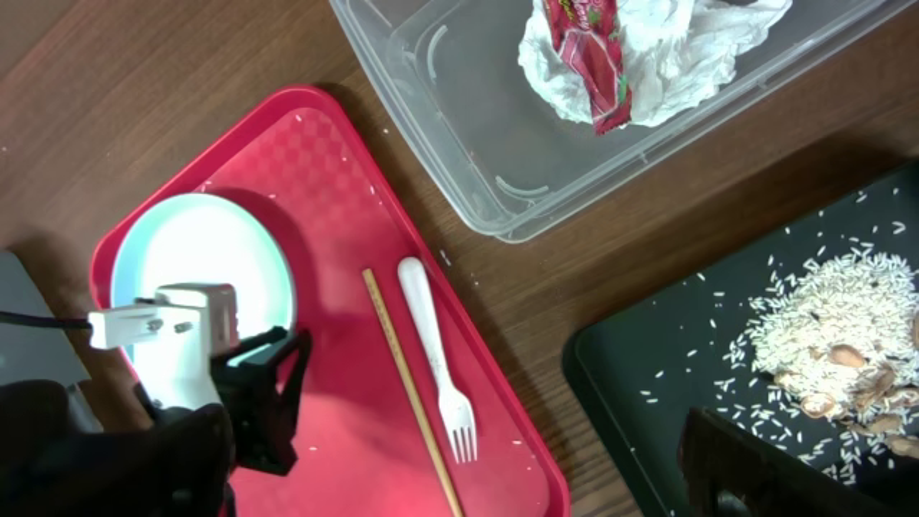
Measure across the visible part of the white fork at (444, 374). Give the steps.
Real size ≈ 16.5 cm
Edges: (409, 257), (471, 460)
Size in pixels = sqrt((471 - 409)^2 + (460 - 257)^2) = 212 px
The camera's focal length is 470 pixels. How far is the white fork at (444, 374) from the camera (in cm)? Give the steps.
Depth = focal length * real size / size in pixels = 470 * 16.5 / 212 = 36.6 cm
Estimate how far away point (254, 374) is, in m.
0.291
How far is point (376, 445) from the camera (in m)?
0.380
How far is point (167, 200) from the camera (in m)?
0.406
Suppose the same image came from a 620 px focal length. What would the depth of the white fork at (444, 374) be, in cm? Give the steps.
Depth = focal length * real size / size in pixels = 620 * 16.5 / 212 = 48.3 cm
